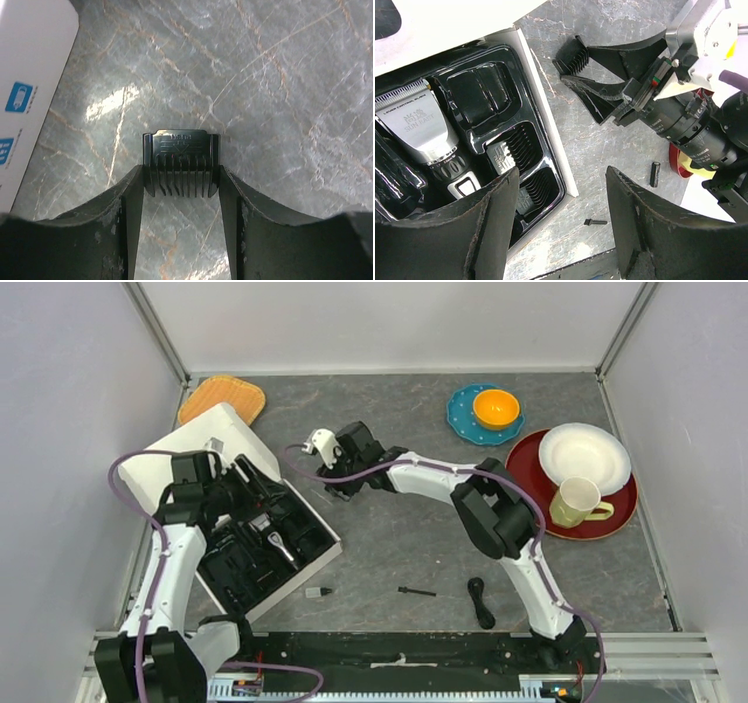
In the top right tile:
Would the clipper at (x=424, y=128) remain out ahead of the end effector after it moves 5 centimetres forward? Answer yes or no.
No
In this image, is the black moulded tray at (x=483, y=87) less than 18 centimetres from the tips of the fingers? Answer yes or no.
Yes
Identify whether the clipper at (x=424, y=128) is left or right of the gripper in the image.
left
